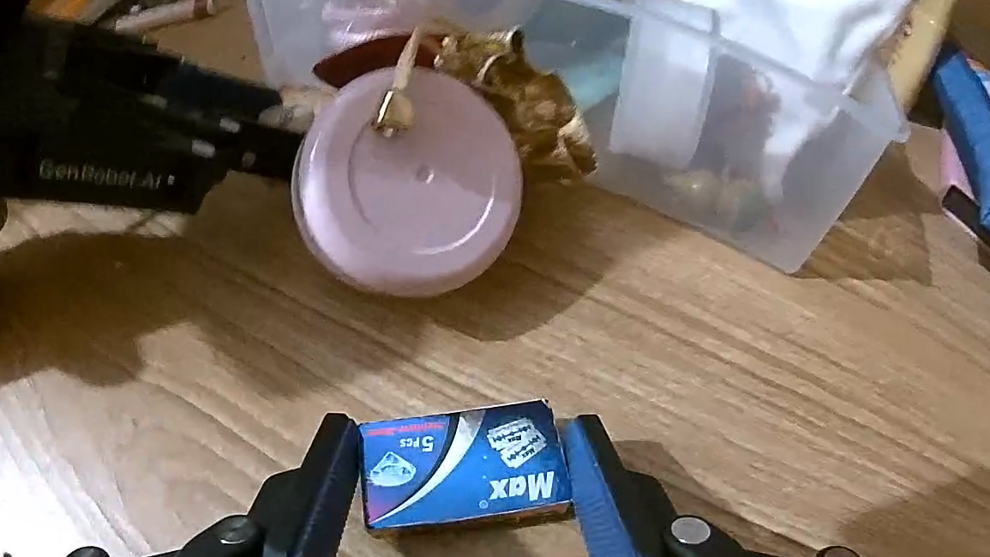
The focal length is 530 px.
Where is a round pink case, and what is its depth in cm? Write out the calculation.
Position in the image: (411, 214)
Edge pixels: (298, 161), (519, 203)
Size in pixels = sqrt((519 - 298)^2 + (203 - 161)^2) = 225 px
True size ≈ 5.9 cm
Depth = focal length * true size / size in pixels = 530 * 5.9 / 225 = 13.9 cm
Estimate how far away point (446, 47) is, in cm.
14.1
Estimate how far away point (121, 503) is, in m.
0.117
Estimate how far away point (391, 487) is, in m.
0.111
